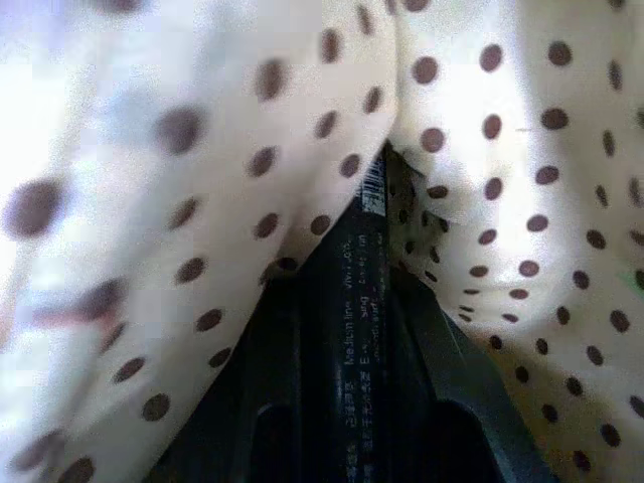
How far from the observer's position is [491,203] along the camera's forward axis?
0.259 feet

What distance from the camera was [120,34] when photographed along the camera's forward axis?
0.165 ft

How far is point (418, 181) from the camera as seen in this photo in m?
0.081

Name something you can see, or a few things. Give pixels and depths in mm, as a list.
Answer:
- slim dark marker (363, 293): 71 mm

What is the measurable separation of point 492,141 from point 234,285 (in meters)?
0.053

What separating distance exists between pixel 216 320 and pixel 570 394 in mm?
74

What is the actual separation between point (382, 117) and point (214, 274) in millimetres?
38

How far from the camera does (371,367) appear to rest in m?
0.068

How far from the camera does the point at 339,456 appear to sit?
0.064m

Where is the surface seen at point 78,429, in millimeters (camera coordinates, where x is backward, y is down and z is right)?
(-56, 27, -34)

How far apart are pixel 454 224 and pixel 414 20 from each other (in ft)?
0.137

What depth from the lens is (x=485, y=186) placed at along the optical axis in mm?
77

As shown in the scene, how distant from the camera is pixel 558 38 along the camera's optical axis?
6.4cm

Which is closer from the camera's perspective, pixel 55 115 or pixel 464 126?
pixel 55 115

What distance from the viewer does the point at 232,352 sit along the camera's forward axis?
2.54 inches

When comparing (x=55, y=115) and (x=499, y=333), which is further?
(x=499, y=333)

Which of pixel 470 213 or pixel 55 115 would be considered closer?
pixel 55 115

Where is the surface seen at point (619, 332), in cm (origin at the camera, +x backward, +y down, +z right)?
(-7.5, 1.8, 5.8)
